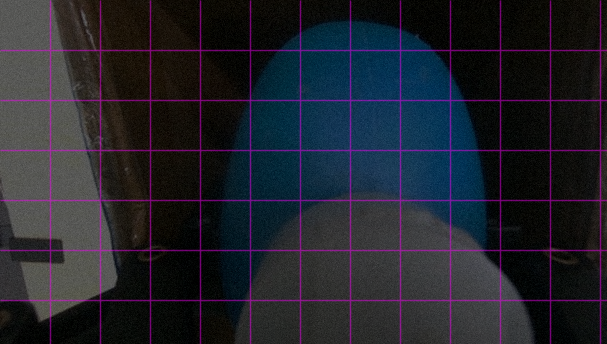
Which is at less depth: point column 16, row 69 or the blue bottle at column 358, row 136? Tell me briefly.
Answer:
The blue bottle at column 358, row 136, I think.
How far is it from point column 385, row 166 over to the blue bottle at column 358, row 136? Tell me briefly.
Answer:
Estimated: 0.4 inches.
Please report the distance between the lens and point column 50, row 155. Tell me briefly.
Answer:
9.6 inches.
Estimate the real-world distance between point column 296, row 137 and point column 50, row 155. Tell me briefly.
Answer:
approx 10.3 inches
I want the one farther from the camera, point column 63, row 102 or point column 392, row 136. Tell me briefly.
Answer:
Looks like point column 63, row 102.
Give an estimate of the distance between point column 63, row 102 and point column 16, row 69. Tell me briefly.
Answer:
I'd say 1.6 inches.
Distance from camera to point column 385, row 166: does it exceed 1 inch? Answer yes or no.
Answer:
Yes.
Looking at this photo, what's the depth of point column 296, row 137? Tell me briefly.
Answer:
2.9 inches or so.
